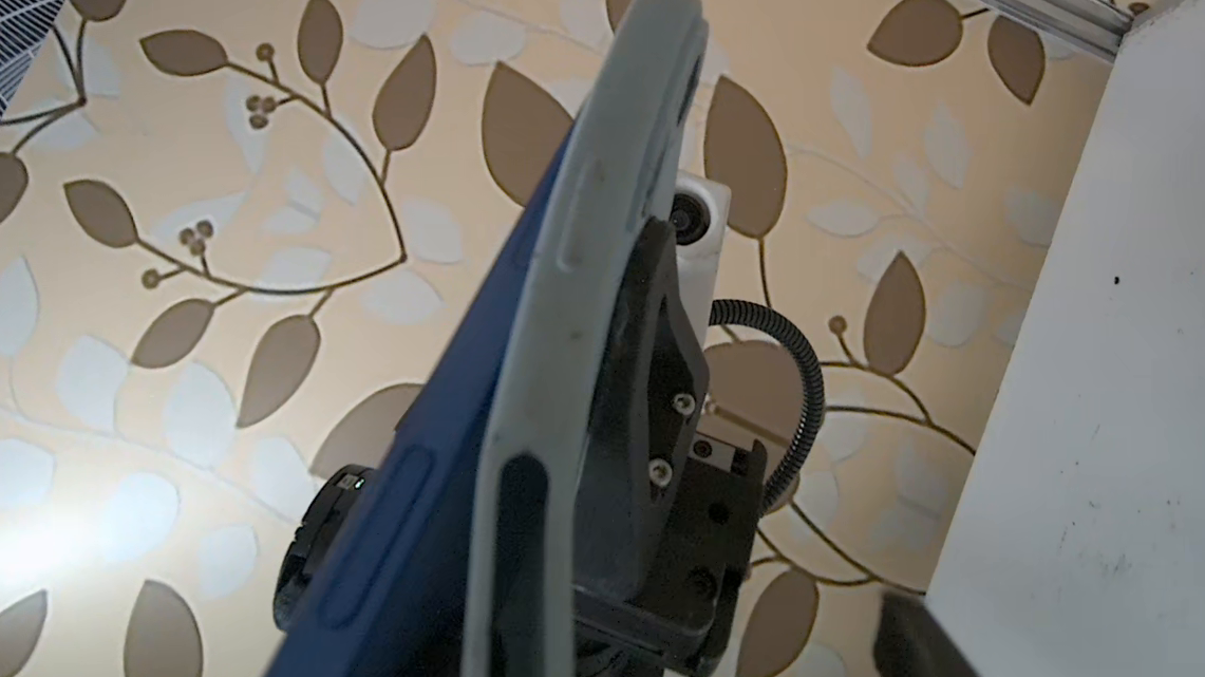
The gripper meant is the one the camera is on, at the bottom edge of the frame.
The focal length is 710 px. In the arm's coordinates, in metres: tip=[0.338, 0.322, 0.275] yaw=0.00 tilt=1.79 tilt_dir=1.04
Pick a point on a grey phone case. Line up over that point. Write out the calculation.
Grey phone case: at (580, 295)
Spot straight below the gripper: below the image
Error right in the image: about 0.034 m
Error up in the image: about -0.015 m (measured parallel to the ground, though from here the point appears above the landing spot)
Image right, in the arm's axes = (cos(yaw), sin(yaw)) = (cos(0.00), sin(0.00)) = (1.000, 0.000)
Image up, in the arm's axes = (-sin(yaw), cos(yaw)) = (0.000, 1.000)
Move = error right * image right + error up * image up = 0.034 * (1.000, 0.000) + (-0.015) * (0.000, 1.000) = (0.034, -0.015) m
New position = tip + move = (0.338, 0.322) + (0.034, -0.015) = (0.372, 0.307) m
Length of the move = sqrt(0.034^2 + (-0.015)^2) = 0.037 m
Already lined up (within 0.02 m)? 0.037 >= 0.02, so no
